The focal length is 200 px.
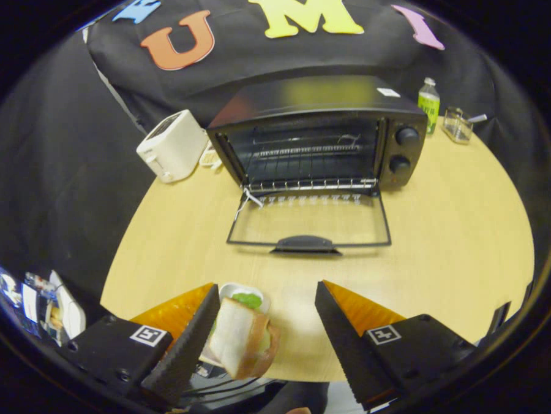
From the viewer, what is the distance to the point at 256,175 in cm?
39.5

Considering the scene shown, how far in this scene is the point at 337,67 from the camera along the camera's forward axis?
1.589 feet

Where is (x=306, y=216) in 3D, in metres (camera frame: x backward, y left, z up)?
(-0.350, -0.055, -0.020)

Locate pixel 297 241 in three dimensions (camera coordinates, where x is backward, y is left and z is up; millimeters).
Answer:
(-291, -33, -59)

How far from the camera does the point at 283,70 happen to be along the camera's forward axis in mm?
525

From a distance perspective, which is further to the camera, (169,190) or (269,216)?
(169,190)

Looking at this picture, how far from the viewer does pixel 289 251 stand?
30.8 cm

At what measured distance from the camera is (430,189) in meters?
0.307

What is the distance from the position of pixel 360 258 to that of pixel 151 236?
0.463m

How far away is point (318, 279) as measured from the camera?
0.895ft

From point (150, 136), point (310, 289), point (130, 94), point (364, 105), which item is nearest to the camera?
point (364, 105)

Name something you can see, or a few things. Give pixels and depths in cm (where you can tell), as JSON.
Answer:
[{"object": "small glass container", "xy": [457, 127]}, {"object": "small white plate", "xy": [229, 291], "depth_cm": 27.7}, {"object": "round wooden table", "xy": [453, 243]}, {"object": "wire rack", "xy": [310, 183]}, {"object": "white pop-up toaster", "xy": [172, 146], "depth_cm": 43.3}, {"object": "green bottle", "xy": [428, 105]}]

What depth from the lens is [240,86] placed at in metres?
0.586

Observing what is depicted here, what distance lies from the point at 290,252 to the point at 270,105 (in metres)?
0.273

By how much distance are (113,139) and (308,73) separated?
2.698 ft

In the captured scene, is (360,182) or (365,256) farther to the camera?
(360,182)

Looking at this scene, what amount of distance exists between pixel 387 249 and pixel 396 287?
0.240 ft

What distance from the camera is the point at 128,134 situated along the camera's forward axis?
2.074 feet
